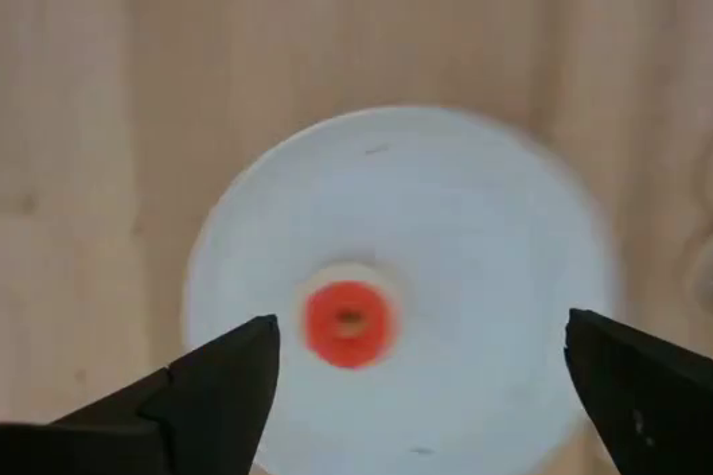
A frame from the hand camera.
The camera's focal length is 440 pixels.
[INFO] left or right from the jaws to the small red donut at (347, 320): left
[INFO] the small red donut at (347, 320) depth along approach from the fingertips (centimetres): 8.1
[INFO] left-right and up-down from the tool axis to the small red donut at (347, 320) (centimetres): left: 2.5, then down: 4.6
